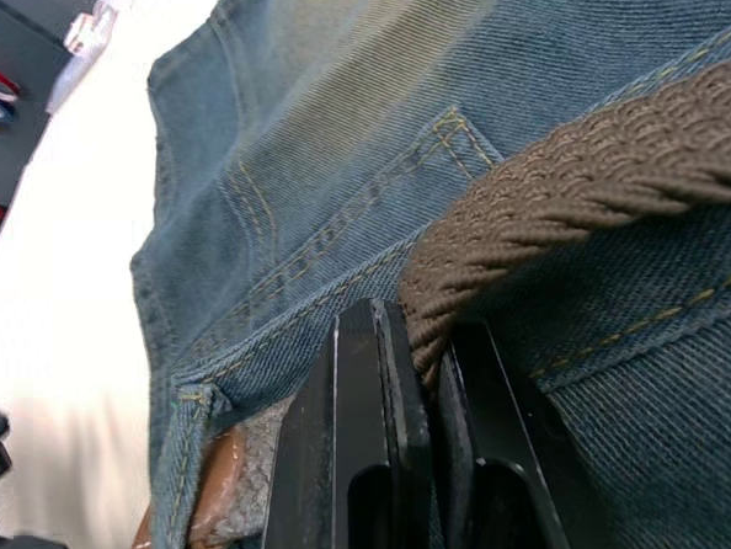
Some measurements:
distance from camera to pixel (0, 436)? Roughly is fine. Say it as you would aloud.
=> one hundred seventy millimetres
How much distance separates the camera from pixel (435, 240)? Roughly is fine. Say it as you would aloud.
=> eighty-one millimetres
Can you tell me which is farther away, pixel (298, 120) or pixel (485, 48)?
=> pixel (298, 120)
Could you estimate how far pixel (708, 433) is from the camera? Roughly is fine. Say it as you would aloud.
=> seventy millimetres
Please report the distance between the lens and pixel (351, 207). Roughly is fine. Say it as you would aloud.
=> one hundred thirty-six millimetres
